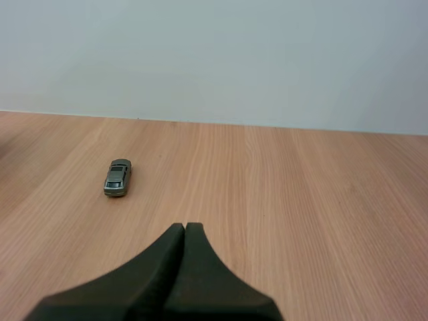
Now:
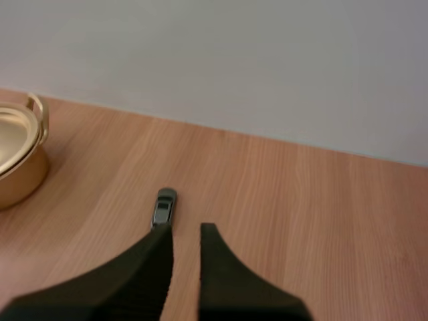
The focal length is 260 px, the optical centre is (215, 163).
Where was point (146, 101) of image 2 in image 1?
[96, 101]
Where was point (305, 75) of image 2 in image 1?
[238, 54]
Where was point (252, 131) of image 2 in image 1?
[201, 119]
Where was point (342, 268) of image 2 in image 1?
[300, 201]
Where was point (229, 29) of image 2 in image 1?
[169, 17]
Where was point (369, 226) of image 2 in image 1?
[317, 171]
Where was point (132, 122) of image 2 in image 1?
[82, 122]
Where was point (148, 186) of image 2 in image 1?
[100, 164]
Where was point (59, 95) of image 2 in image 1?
[1, 107]
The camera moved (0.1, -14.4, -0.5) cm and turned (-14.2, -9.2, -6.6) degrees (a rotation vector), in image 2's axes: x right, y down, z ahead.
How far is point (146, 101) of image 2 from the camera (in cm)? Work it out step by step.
Match in image 1: (96, 101)
Lens distortion: small
With the camera's turn undone = (96, 101) rotated by (14.2, 9.2, 6.6) degrees = (146, 21)
Shift in y = 21 - 101 = -80 px
Pixels from centre = 21 - 163 = -142 px
Depth = (focal length * move down - pixels from centre * move ahead) / shift = (260 * (-14.4) - (-142) * (-0.5)) / (-80) = (-3744 - 71) / (-80) = -3815 / (-80) = 47.7 cm
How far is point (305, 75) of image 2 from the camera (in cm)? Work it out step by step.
Match in image 1: (238, 54)
Lens distortion: small
With the camera's turn undone = (238, 54) rotated by (14.2, 9.2, 6.6) degrees = (307, -31)
Shift in y = -31 - 75 = -106 px
Pixels from centre = -31 - 163 = -194 px
Depth = (focal length * move down - pixels from centre * move ahead) / shift = (260 * (-14.4) - (-194) * (-0.5)) / (-106) = (-3744 - 97) / (-106) = -3841 / (-106) = 36.2 cm
